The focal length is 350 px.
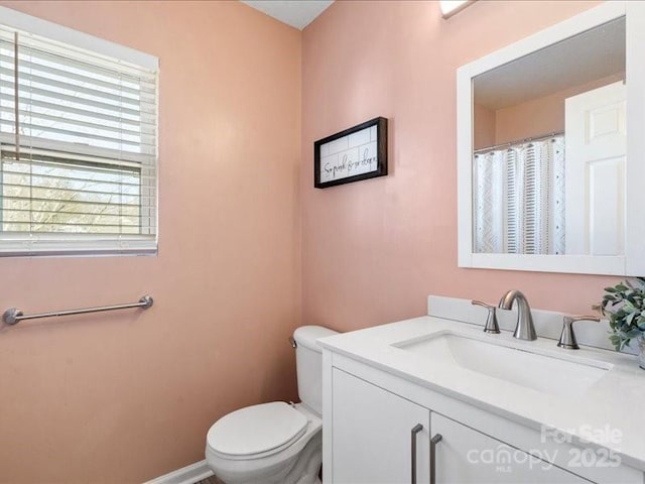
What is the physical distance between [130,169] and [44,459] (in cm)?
121

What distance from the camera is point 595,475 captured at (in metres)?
0.54

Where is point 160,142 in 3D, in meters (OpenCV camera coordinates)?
(-0.75, -0.46, 1.61)

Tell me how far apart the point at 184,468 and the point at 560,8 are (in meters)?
2.34

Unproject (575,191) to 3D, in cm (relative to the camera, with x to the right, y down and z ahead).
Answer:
(74, -15, 102)

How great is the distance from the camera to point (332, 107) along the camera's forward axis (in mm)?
1862

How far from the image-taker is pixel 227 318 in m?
1.81

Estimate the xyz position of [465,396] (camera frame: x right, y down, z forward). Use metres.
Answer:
(0.28, 0.31, 0.69)

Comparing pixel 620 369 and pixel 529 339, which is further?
pixel 529 339

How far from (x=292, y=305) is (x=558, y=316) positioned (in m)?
1.36

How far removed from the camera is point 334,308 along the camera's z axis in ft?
6.05

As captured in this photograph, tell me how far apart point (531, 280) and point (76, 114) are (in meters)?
1.83

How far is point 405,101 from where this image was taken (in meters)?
1.48

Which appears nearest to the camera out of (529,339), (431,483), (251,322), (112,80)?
(431,483)

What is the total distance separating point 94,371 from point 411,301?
53.6 inches

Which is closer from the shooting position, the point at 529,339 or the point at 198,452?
the point at 529,339

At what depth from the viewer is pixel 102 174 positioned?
4.91ft

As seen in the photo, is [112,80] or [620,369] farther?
[112,80]

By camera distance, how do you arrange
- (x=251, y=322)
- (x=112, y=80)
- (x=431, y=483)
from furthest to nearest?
(x=251, y=322)
(x=112, y=80)
(x=431, y=483)

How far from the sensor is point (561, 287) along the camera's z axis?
1051mm

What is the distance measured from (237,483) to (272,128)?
5.57 feet

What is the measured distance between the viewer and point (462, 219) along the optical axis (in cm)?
127

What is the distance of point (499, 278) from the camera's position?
1.19 m
